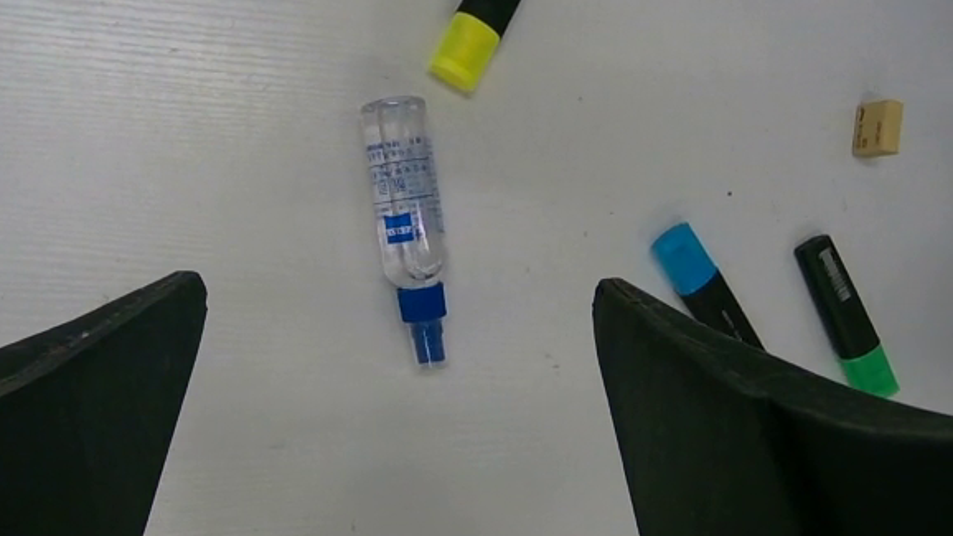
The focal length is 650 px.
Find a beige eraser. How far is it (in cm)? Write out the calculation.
Location: (877, 127)
Opposite edges: (877, 99), (877, 157)
Apparent size = 157 - 99 = 58 px
Physical size: about 3.6 cm
Depth = focal length * physical size / apparent size = 650 * 3.6 / 58 = 40.3 cm
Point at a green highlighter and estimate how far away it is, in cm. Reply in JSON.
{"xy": [845, 319], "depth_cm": 37.9}
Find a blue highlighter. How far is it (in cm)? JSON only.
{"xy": [703, 281], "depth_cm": 35.2}
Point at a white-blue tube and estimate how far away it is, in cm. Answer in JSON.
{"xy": [401, 205], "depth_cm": 29.8}
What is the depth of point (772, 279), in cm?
38.2
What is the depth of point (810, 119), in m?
0.394
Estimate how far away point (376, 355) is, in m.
0.320
